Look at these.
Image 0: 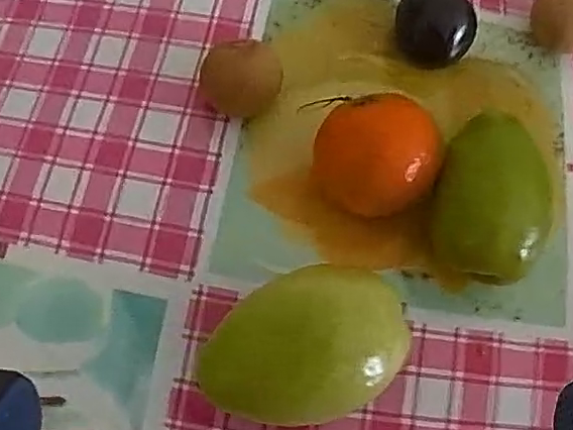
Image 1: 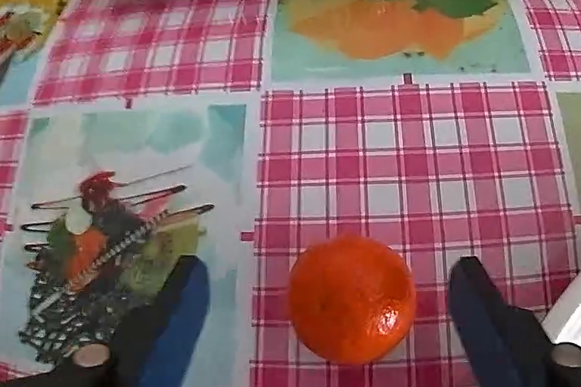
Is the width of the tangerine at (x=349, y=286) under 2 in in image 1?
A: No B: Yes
B: Yes
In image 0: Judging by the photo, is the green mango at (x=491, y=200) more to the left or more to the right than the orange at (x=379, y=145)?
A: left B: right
B: right
